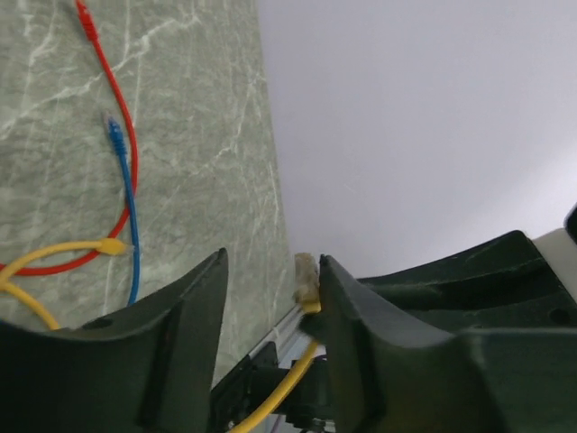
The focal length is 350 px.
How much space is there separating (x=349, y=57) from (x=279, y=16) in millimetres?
182

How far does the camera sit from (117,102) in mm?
355

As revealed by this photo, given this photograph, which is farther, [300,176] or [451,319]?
[300,176]

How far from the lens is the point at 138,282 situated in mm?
340

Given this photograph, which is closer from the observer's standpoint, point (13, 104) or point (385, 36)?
point (13, 104)

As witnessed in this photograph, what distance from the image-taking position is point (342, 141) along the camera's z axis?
0.724 meters

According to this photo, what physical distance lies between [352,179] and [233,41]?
0.344 meters

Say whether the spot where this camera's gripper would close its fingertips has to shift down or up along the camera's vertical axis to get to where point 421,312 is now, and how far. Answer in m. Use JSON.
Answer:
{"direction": "down", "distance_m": 0.026}

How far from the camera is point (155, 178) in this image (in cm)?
39.6

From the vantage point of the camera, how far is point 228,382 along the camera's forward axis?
0.481m

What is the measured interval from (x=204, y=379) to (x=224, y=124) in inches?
19.57

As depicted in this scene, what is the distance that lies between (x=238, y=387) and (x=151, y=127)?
1.194ft

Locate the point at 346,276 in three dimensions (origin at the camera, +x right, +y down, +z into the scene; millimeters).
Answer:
(19, 19, 114)

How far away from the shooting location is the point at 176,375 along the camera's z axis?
0.272 ft

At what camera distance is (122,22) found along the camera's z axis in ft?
1.220

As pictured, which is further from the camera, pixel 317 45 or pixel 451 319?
pixel 317 45

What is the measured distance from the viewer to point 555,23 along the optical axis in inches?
23.03

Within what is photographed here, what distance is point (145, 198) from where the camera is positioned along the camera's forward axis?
1.244 feet

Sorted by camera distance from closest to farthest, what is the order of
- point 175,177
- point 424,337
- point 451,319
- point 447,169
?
point 424,337 → point 451,319 → point 175,177 → point 447,169

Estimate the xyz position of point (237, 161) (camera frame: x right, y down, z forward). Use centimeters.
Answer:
(-8.2, -9.4, 58.6)

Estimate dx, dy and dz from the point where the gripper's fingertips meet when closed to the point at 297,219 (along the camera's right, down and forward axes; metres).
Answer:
(0.029, -0.016, 0.625)

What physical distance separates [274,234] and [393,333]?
630 mm

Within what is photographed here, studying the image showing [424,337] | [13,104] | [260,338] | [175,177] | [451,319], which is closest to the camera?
[424,337]

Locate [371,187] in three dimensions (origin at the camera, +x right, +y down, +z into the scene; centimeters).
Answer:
(17.1, -6.4, 71.5)

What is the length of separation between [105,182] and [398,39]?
601 millimetres

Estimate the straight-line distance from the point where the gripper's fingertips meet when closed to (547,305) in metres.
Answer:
0.121

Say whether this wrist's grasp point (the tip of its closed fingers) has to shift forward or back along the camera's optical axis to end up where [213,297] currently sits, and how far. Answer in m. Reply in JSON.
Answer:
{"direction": "back", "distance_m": 0.029}
